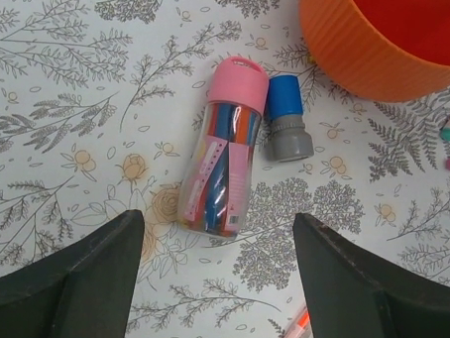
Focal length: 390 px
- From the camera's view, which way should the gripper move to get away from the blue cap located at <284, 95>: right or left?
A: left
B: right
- A: left
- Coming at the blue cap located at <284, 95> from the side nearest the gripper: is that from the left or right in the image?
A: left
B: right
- A: left
